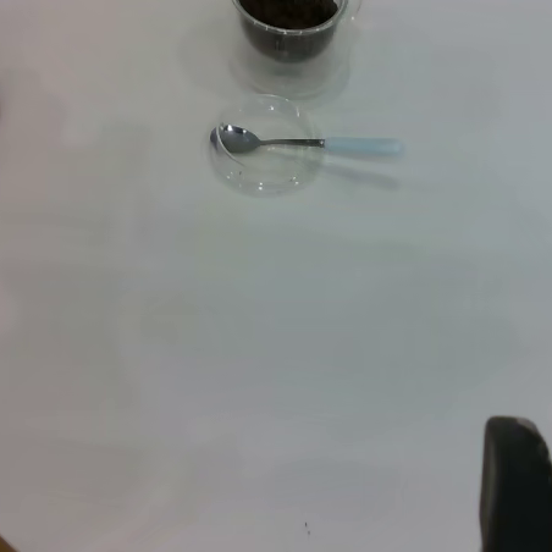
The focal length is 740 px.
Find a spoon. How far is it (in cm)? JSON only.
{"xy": [237, 139], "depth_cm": 56.4}
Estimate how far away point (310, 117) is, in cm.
59.5
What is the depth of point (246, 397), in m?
0.469
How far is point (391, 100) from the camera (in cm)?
61.3
